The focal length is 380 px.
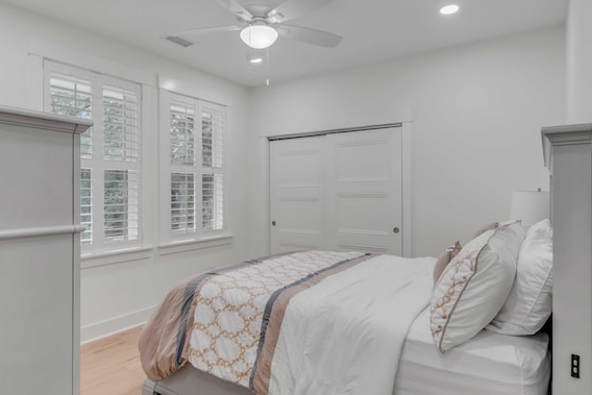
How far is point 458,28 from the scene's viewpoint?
323cm

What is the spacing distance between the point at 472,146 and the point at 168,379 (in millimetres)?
3126

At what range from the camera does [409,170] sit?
12.7 ft

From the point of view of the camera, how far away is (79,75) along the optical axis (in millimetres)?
3197

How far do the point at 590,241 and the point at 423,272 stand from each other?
4.56 feet

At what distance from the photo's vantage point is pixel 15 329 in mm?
875

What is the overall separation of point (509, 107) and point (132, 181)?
3.50 m

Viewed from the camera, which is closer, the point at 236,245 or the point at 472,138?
the point at 472,138

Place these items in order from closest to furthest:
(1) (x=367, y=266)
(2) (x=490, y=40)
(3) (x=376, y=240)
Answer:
(1) (x=367, y=266), (2) (x=490, y=40), (3) (x=376, y=240)

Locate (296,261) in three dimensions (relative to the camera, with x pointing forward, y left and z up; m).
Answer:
(2.85, 0.00, -0.47)

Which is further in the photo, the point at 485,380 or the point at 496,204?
the point at 496,204

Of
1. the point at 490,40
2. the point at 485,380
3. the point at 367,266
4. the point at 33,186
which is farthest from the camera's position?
the point at 490,40

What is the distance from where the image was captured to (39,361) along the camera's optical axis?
36.4 inches

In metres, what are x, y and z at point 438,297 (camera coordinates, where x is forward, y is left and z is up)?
(1.60, -0.60, -0.42)

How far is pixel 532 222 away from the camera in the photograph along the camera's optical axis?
2.70 meters

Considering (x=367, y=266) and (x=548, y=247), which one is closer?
(x=548, y=247)

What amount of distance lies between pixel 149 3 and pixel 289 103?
7.01 feet

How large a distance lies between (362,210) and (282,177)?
1152 millimetres

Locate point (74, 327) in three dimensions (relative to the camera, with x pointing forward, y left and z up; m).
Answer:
(0.99, 0.58, -0.34)

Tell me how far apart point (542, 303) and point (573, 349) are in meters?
0.22

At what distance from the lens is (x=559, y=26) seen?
315cm

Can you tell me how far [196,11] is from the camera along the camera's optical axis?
115 inches

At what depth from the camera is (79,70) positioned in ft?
10.5
